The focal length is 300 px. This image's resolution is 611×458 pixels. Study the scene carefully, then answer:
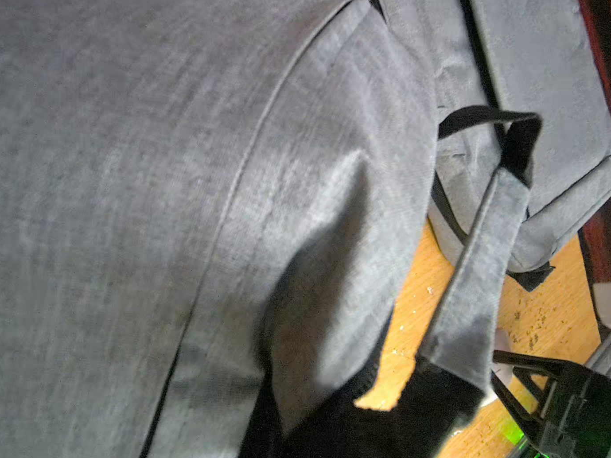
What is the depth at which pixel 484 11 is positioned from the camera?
261mm

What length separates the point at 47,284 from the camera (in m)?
0.063

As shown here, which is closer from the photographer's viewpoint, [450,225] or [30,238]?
[30,238]

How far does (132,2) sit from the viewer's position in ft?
0.226

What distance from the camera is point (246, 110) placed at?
2.76 inches

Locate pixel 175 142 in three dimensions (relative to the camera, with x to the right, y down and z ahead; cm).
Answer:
(-3.0, -1.9, 6.4)

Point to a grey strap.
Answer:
(479, 281)

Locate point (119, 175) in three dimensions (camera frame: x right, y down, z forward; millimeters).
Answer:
(-41, -11, 62)

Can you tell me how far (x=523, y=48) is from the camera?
11.50 inches

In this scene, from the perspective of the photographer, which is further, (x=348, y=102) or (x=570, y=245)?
(x=570, y=245)

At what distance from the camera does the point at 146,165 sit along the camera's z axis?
0.063 metres

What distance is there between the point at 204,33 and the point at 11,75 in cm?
4.4

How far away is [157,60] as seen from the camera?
67 mm

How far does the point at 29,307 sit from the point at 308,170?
7.2cm

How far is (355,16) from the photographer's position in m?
0.094

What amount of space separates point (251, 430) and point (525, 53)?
37.0 centimetres

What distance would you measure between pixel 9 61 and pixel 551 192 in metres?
0.384

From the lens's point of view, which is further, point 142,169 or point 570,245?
point 570,245
